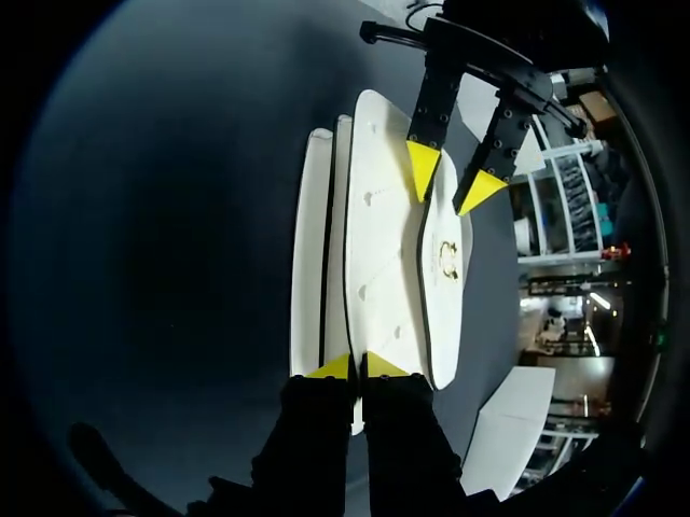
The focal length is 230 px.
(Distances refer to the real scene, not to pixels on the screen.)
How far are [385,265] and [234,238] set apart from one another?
0.088 meters

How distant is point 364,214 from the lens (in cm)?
11.2

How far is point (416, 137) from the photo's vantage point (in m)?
0.119

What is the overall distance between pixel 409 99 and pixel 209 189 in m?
0.285

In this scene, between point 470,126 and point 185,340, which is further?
point 470,126

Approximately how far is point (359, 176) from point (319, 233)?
0.175 ft

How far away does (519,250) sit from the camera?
1.990 meters

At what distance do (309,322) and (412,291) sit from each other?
68 millimetres

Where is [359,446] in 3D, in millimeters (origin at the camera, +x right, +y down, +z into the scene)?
(2, 164, 163)

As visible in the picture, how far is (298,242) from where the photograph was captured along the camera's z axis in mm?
143

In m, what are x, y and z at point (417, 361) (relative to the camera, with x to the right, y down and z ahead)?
(0.040, 0.062, 0.138)

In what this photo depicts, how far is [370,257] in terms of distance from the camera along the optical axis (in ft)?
0.373

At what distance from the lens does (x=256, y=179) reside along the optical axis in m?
0.128

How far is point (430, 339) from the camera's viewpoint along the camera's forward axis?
0.137 m

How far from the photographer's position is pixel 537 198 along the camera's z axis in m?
1.890

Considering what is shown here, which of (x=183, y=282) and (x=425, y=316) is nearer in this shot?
(x=183, y=282)

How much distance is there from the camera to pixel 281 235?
0.138 m

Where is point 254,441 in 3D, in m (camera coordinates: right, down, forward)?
(-0.069, 0.117, 0.110)

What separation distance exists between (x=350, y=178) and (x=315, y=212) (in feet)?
0.163

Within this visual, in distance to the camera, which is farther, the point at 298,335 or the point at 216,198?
the point at 298,335

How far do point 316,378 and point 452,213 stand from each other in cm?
15.3
